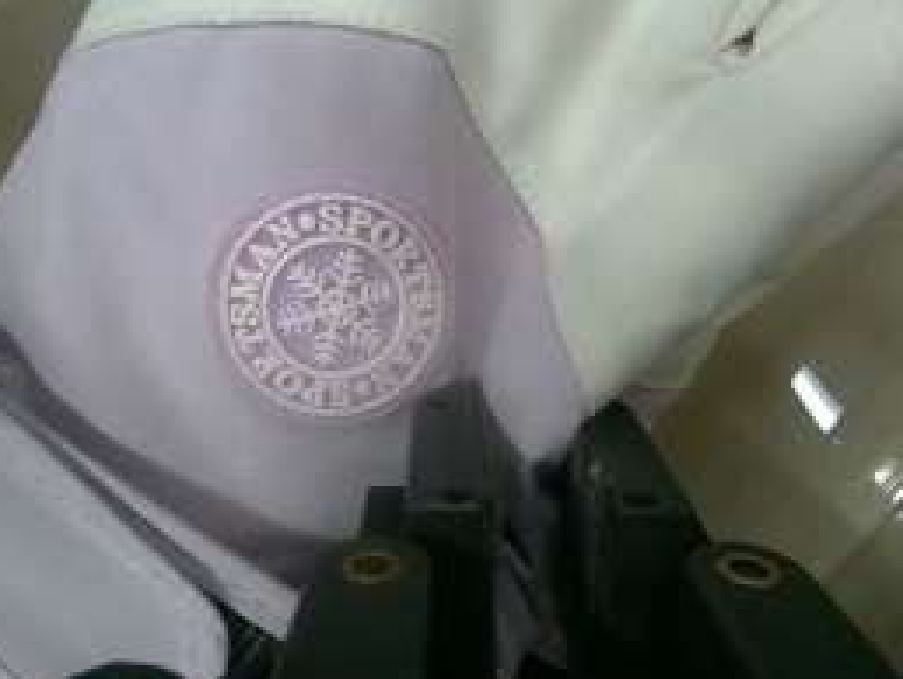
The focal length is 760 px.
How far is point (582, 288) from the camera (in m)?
0.09
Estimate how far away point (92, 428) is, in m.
0.09
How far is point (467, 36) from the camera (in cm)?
9.0
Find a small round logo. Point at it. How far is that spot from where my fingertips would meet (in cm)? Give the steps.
Where the fingertips would meet: at (500, 460), depth ≈ 11.2 cm
Small round logo: at (330, 288), depth ≈ 8.8 cm
Forward = object depth - fingertip depth = 8.8 - 11.2 = -2.4 cm
Right of the fingertips ≈ -2.1 cm
Down from the fingertips ≈ -2.1 cm
Distance = sqrt(forward^2 + right^2 + down^2) = sqrt((-2.4)^2 + (-2.1)^2 + (-2.1)^2) = 3.8 cm
